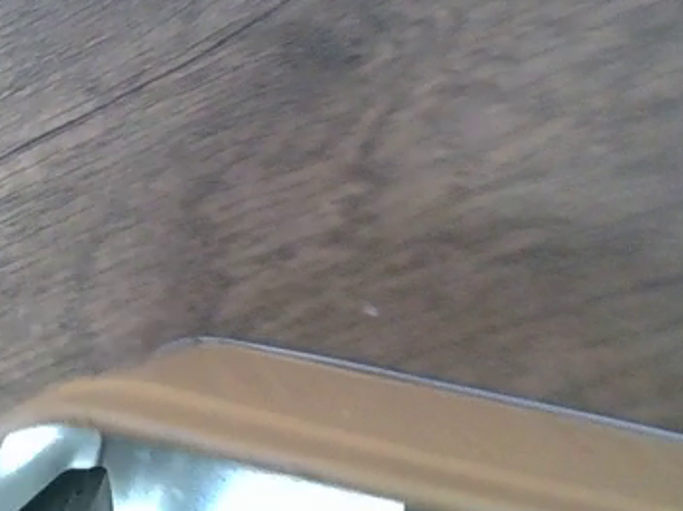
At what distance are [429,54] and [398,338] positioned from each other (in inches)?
1.87

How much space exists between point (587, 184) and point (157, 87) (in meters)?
0.075

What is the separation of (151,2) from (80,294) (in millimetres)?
55

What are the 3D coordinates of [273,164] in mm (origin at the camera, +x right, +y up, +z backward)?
(-12, 16, -130)

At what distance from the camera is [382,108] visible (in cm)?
12.8

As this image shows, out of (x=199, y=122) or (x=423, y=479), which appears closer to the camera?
(x=423, y=479)

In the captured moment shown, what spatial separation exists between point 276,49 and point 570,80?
4.8cm

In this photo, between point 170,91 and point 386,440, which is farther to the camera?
point 170,91

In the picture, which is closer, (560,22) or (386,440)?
(386,440)

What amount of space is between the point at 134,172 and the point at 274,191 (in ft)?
0.086

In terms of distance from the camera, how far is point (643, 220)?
0.125 metres

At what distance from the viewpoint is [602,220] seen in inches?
4.93

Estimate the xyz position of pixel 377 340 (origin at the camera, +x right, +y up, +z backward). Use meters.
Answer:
(0.006, -0.014, -0.128)

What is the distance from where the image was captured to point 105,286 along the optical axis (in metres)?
0.133

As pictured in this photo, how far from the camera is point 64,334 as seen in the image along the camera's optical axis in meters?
0.134

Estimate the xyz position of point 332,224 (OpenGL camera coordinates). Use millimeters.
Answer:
(-2, 5, -129)

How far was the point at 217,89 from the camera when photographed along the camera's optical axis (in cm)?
13.1

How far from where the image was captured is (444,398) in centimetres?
11.7

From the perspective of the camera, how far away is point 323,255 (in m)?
0.129

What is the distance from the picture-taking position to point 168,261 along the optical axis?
5.19 inches

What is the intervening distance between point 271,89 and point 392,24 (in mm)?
23
